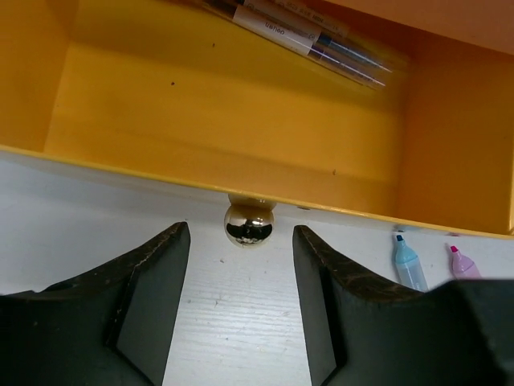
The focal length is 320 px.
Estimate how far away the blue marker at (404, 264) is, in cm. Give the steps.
Real size ≈ 2.4 cm
Edge pixels: (396, 267), (419, 260)
Size in pixels = √((419 - 396)² + (267 - 260)²) = 24 px
Depth = focal length × real size / size in pixels = 320 × 2.4 / 24 = 32.0 cm
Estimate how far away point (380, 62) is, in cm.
20.0
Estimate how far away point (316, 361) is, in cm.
9.6
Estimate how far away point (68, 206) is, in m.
0.251
